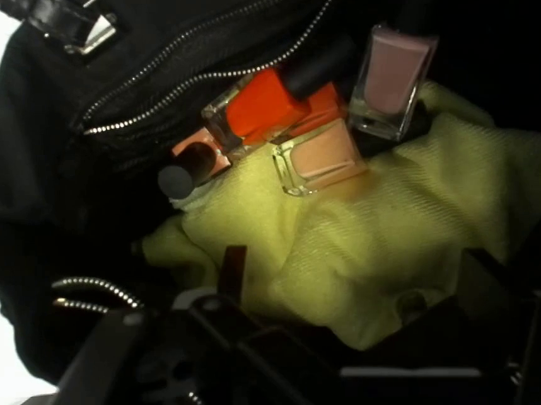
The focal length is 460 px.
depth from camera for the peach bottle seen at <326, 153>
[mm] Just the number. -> 235
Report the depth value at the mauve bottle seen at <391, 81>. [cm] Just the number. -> 19.4
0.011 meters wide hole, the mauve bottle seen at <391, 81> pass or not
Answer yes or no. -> No.
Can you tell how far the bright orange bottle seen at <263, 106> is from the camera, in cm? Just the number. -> 20.9
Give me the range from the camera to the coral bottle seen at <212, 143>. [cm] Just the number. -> 22.9
